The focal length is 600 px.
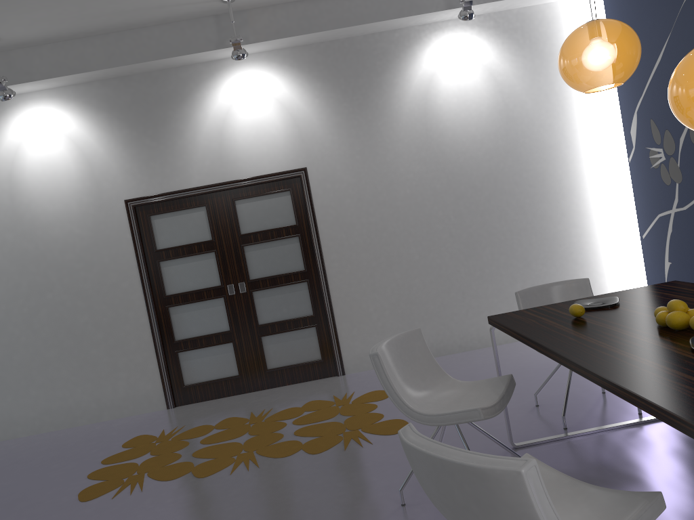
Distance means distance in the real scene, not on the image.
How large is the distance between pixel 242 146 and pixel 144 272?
5.02 ft

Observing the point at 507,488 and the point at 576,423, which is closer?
the point at 507,488

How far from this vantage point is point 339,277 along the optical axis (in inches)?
230

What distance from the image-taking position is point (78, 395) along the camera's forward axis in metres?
5.80

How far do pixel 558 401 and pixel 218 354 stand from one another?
3.23m

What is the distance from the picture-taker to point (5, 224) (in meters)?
5.68

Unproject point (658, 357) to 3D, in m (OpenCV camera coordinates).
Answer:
(1.11, 0.35, 2.14)

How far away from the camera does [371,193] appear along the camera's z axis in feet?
19.1

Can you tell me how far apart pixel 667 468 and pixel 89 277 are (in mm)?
4983

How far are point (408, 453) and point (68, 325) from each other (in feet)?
16.1

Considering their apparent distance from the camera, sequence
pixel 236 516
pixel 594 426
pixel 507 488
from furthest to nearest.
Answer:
pixel 594 426 > pixel 236 516 > pixel 507 488

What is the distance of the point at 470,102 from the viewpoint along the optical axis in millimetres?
5816

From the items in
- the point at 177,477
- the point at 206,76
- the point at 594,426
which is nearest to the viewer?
the point at 594,426

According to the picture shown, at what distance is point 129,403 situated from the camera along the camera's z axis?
5.82m

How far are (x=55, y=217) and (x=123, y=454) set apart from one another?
240 centimetres

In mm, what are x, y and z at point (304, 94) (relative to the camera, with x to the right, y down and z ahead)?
(-405, -1584, 5745)

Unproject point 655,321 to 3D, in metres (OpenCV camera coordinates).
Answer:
(1.35, 0.27, 2.64)

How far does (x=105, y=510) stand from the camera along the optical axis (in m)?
3.66

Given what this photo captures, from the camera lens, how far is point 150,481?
4011 millimetres

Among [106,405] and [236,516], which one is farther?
[106,405]

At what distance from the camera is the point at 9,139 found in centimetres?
564

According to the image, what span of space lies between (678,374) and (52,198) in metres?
5.47

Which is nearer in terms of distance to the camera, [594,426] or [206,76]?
[594,426]
